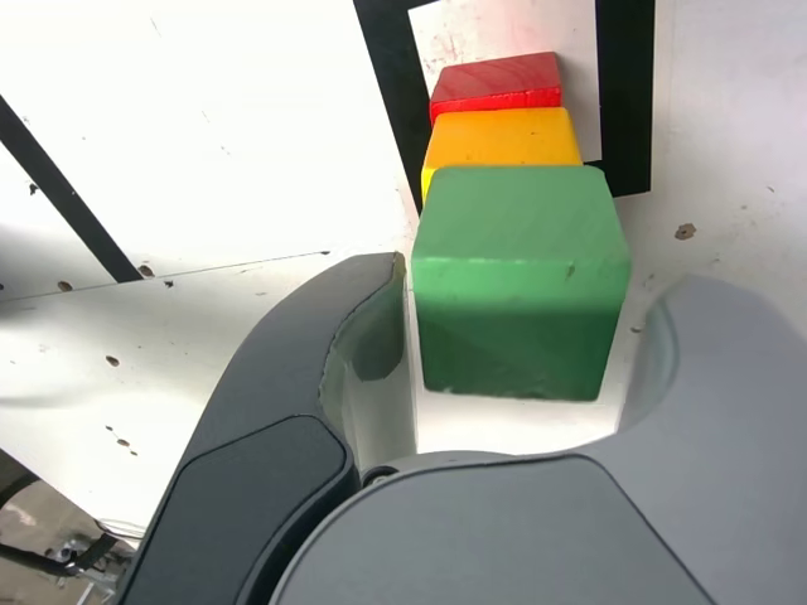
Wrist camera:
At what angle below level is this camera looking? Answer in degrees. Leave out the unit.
48
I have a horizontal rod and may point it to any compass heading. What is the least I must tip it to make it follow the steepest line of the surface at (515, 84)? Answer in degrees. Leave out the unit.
89
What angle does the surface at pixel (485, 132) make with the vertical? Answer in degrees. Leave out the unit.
3
